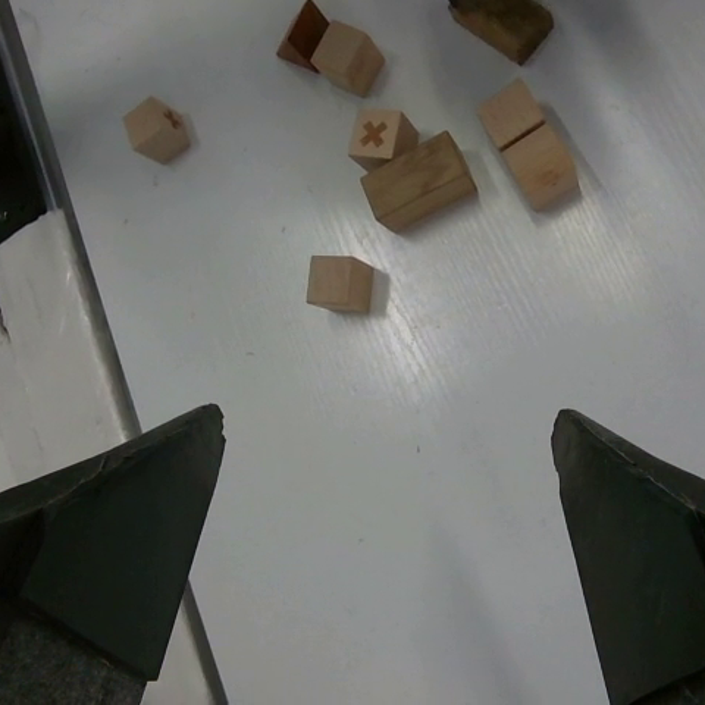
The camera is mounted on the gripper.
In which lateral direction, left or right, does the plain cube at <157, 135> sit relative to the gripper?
left
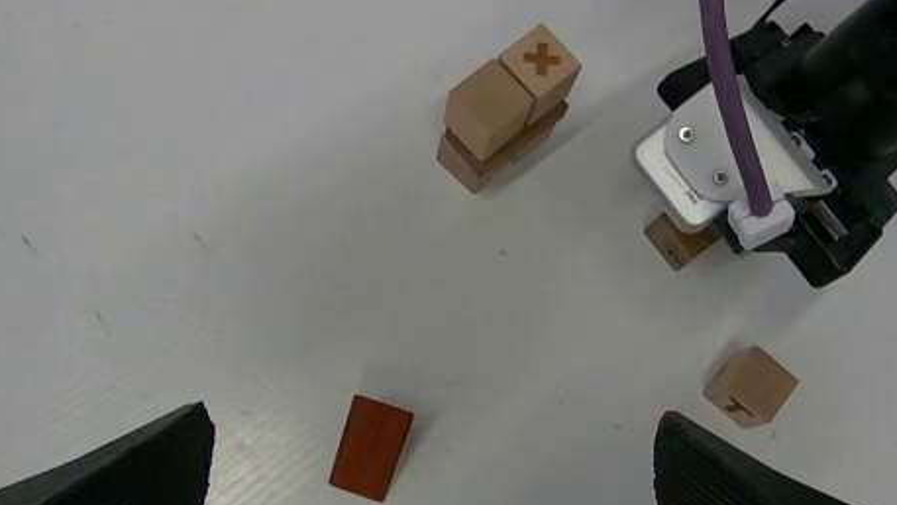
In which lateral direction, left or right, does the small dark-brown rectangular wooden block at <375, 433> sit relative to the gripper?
left
